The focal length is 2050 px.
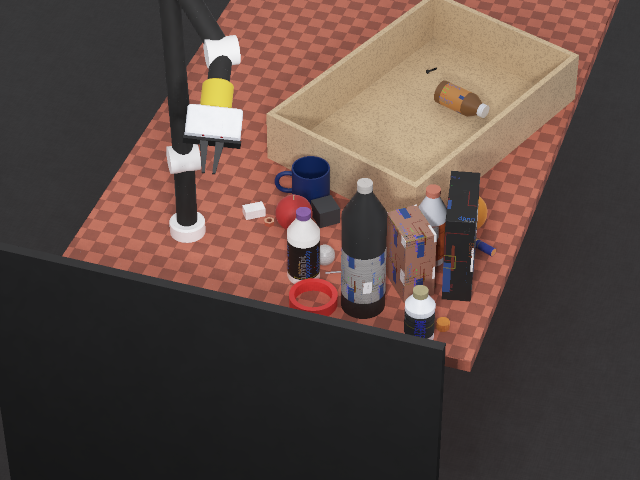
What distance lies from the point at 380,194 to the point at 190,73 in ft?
2.17

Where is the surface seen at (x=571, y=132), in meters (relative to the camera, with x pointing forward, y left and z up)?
(5.763, -0.708, 0.303)

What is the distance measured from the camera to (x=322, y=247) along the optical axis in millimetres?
4157

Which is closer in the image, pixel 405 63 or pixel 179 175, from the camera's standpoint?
pixel 179 175

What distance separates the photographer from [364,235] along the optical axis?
3.92m

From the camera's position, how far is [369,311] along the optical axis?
159.26 inches

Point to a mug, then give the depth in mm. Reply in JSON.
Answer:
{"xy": [307, 178], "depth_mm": 4360}

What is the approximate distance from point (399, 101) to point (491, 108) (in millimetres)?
207

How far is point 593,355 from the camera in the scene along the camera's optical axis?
5072 mm

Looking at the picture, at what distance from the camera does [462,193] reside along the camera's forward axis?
4.03m

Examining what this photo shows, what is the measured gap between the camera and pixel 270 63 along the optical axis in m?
4.72

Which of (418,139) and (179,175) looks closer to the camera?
(179,175)

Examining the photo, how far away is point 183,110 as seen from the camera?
13.305 ft

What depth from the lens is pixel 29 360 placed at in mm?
3963

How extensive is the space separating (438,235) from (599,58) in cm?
206.8

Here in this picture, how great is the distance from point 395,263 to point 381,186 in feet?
0.76

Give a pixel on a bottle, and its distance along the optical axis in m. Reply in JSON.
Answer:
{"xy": [460, 100], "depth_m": 4.528}

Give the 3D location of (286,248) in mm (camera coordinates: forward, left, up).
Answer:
(4219, 69, -18)

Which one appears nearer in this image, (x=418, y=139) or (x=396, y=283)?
(x=396, y=283)
